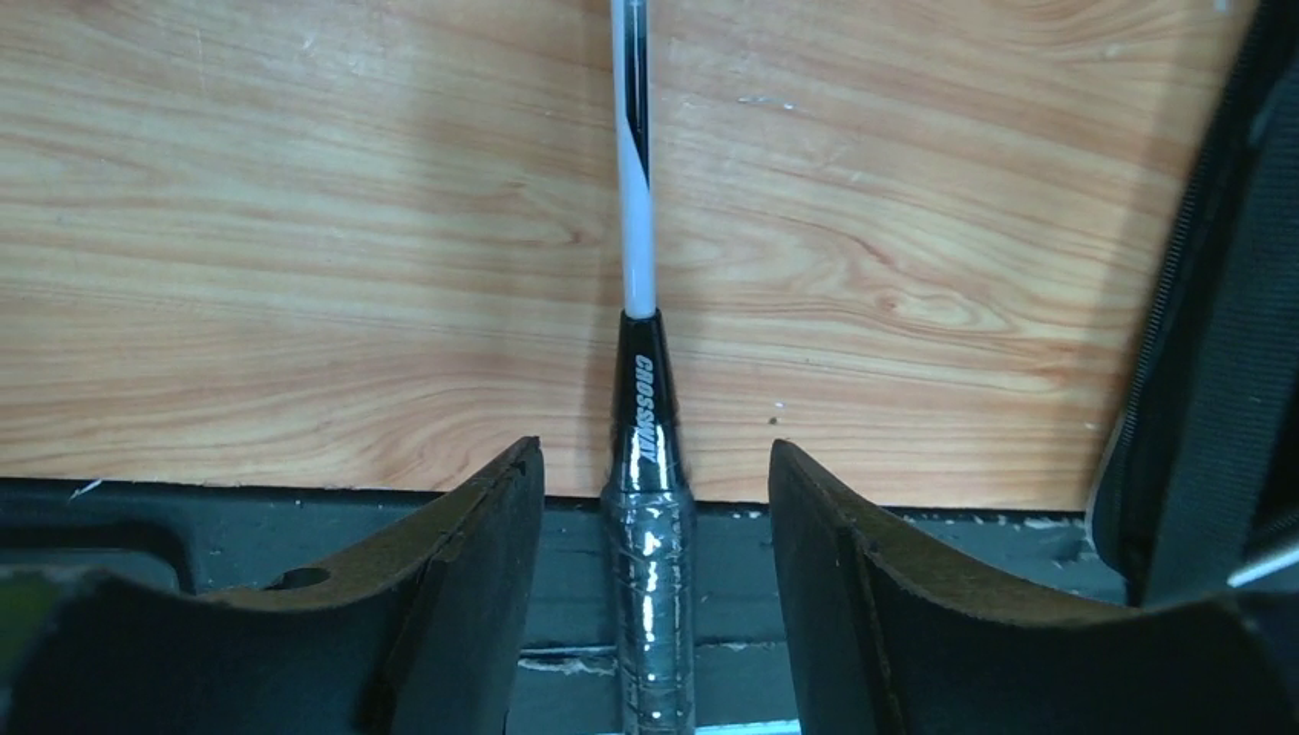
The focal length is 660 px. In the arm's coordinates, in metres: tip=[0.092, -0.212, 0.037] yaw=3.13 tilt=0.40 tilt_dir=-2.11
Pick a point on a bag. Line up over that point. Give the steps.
Bag: pixel (1192, 516)
Spot straight below the gripper: (640, 405)
Error right in the image ≈ 0.180 m
Error up in the image ≈ -0.056 m
Image right, in the arm's axes = (cos(yaw), sin(yaw)) = (cos(3.13), sin(3.13)) = (-1.000, 0.012)
Image up, in the arm's axes = (-sin(yaw), cos(yaw)) = (-0.012, -1.000)
Move = error right · image right + error up · image up = 0.180 · (-1.000, 0.012) + (-0.056) · (-0.012, -1.000) = (-0.179, 0.058) m
Target = tip + move = (0.092, -0.212) + (-0.179, 0.058) = (-0.087, -0.154) m
Distance to move = √((-0.179)² + 0.058²) = 0.188 m
Lined up before the move (within 0.02 m)? 0.188 ≥ 0.02, so no
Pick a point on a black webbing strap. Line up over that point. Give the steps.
Black webbing strap: pixel (1247, 366)
Spot straight below the gripper: (640, 405)
Error right in the image ≈ 0.177 m
Error up in the image ≈ -0.002 m
Image right, in the arm's axes = (cos(yaw), sin(yaw)) = (cos(3.13), sin(3.13)) = (-1.000, 0.012)
Image up, in the arm's axes = (-sin(yaw), cos(yaw)) = (-0.012, -1.000)
Move = error right · image right + error up · image up = 0.177 · (-1.000, 0.012) + (-0.002) · (-0.012, -1.000) = (-0.177, 0.004) m
Target = tip + move = (0.092, -0.212) + (-0.177, 0.004) = (-0.085, -0.208) m
Distance to move = √((-0.177)² + 0.004²) = 0.177 m
Lined up before the move (within 0.02 m)? 0.177 ≥ 0.02, so no
